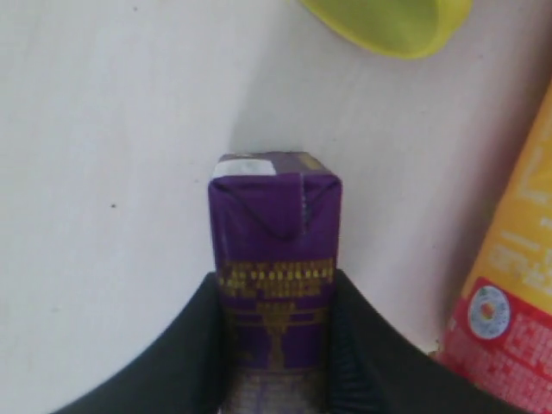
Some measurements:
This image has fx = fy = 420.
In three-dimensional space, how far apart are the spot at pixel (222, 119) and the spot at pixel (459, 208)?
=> Best guess: 3.6 inches.
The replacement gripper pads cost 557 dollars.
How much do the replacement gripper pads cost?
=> They cost 557 dollars.
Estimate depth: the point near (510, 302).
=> Depth: 4.1 inches.
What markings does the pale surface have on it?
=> It has a few small dark specks scattered on it.
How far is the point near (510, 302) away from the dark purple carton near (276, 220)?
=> Roughly 2.5 inches in a straight line.
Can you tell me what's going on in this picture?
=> A dark gripper is around a dark purple package over a pale surface, with a yellow object at the top and a yellow and red package on the right.
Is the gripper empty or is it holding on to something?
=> Closed around a package
